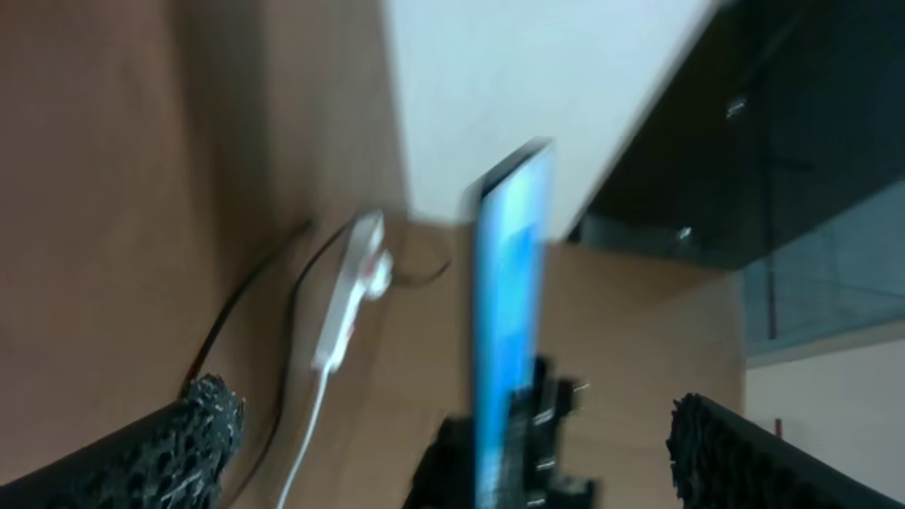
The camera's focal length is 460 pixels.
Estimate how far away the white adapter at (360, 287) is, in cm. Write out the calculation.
Real size ≈ 21.2 cm
Endpoints: (337, 367), (382, 216)
Size in the image = sqrt((382 - 337)^2 + (367 - 216)^2) = 158 px
Depth = focal length * real size / size in the image = 460 * 21.2 / 158 = 61.7 cm
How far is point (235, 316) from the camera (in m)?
0.350
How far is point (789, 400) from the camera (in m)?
2.331
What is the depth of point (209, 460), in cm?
9.6
